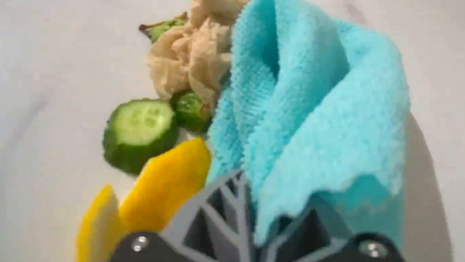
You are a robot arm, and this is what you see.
(1) To pick up the cucumber slice, how wide is it across (inches)? Answer in JSON.
Solution: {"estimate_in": 1.2}
(2) How long would a straight line from the cloth seen at x=306, y=100 to the cucumber slice seen at x=139, y=129 be (inches)? Answer in JSON.
Solution: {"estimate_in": 2.3}
(3) Okay, the cloth versus the wad: which one's closer to the camera? Answer in JSON.
Solution: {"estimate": "cloth"}
